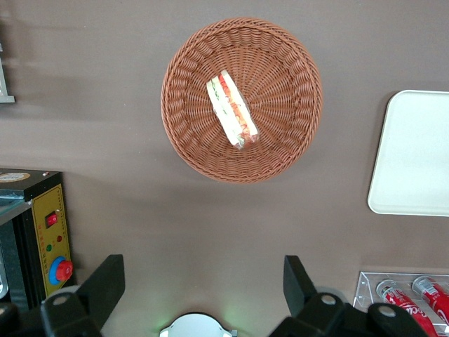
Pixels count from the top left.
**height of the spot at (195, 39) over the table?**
5.7 centimetres

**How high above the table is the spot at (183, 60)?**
5.0 centimetres

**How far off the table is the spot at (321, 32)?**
0.0 centimetres

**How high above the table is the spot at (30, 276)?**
13.7 centimetres

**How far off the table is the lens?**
56.2 centimetres

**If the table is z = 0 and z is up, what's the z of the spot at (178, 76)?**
4.3 centimetres

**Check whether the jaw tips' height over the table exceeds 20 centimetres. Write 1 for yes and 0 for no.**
1

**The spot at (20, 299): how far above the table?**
15.3 centimetres

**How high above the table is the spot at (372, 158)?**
0.0 centimetres

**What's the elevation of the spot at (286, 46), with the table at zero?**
4.8 centimetres

